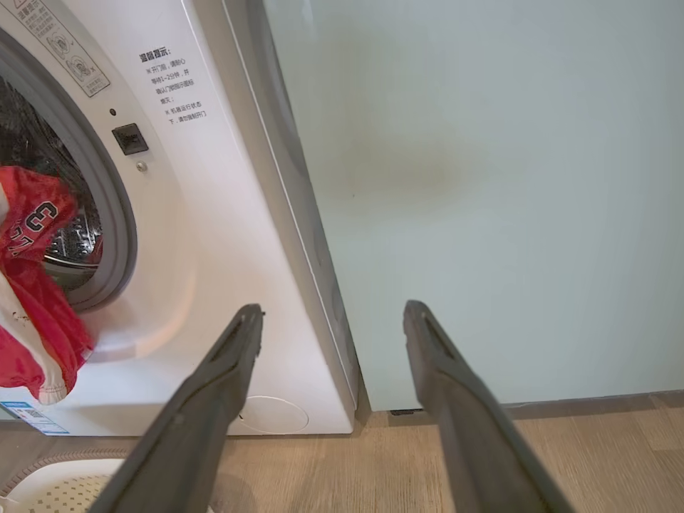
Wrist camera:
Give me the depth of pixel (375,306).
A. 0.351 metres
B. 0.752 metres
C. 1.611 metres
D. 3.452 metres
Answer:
A
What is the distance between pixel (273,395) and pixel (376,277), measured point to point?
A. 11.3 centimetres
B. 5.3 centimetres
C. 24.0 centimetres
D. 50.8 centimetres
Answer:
C
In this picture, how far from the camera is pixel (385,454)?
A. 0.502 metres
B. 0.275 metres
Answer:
A
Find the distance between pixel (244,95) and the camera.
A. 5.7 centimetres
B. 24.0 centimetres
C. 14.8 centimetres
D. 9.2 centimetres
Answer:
B
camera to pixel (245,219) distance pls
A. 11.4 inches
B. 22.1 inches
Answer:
A
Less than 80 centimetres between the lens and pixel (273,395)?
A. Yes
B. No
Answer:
A
